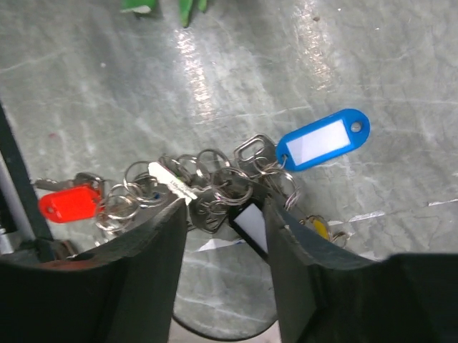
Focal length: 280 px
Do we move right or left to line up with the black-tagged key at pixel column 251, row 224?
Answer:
Right
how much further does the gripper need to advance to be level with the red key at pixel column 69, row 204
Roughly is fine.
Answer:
18 mm
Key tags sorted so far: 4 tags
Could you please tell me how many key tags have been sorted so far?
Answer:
So far, 4 tags have been sorted.
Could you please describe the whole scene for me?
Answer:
A cluster of metal rings and colourful tags, including blue, red, white and black ones, lies on a scuffed grey surface. Two dark gripper fingers reach in from the bottom edge. Part of something green shows at the top, and dark objects sit along the left edge.
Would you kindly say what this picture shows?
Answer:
It shows a pile of key tags and metal rings on a worn grey surface, with a dark two-fingered gripper in front of them.
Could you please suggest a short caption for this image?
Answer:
Gripper over tagged key rings
